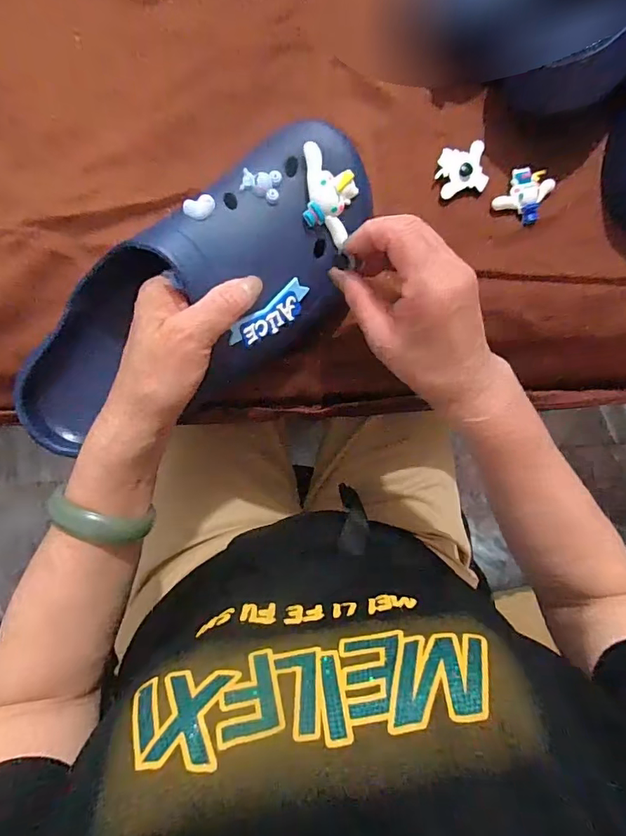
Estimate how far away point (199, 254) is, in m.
0.27
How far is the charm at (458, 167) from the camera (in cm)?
38.8
